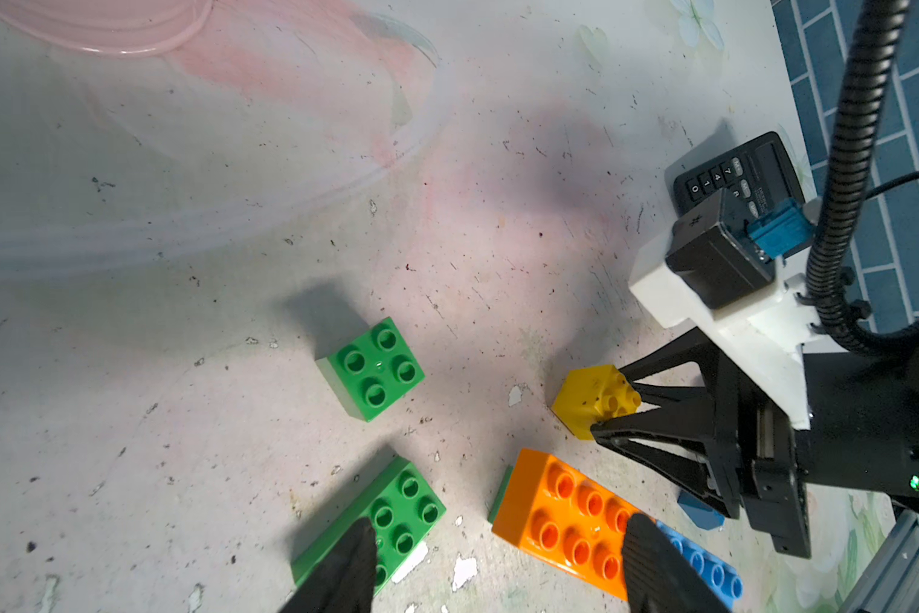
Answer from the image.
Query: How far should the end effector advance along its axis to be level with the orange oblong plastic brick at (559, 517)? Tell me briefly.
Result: 3.5 cm along the approach axis.
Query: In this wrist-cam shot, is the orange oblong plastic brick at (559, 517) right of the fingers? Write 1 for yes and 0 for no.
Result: 1
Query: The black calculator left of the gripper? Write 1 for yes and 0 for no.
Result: 0
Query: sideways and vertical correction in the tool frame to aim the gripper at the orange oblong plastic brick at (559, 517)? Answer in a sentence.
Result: The alignment correction needed for the orange oblong plastic brick at (559, 517) in the gripper's frame is 2.2 cm right and 4.8 cm down.
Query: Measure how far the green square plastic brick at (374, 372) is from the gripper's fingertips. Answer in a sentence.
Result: The fingertips are 10.1 cm from the green square plastic brick at (374, 372).
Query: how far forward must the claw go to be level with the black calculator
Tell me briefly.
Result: Approximately 35.2 cm.
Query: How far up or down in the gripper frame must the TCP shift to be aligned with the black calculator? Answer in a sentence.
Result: Nudge it 0.6 cm up.
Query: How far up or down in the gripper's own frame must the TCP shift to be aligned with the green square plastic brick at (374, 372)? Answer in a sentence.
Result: The gripper's vertical error to the green square plastic brick at (374, 372), expressed in its own frame, is 2.2 cm down.
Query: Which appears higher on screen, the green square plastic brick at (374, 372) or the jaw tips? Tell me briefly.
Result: In the camera image, the green square plastic brick at (374, 372) appears higher than the jaw tips.
